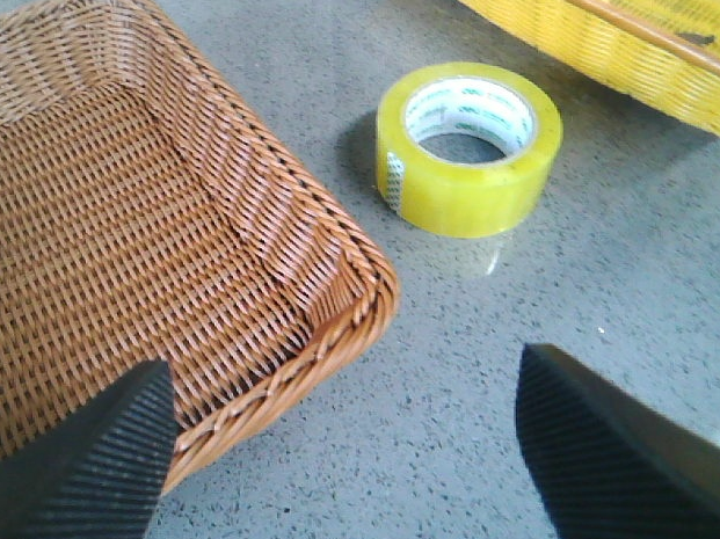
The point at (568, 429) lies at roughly 9 cm from the camera.
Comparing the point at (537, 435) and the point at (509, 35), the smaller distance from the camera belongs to the point at (537, 435).
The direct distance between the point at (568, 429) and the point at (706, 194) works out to 34 cm.
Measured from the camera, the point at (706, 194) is 36 cm away.
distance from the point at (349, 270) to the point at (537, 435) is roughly 18 cm
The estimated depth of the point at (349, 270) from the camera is 27 cm.
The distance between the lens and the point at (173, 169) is 37 cm.
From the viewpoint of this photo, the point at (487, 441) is 29 cm away.
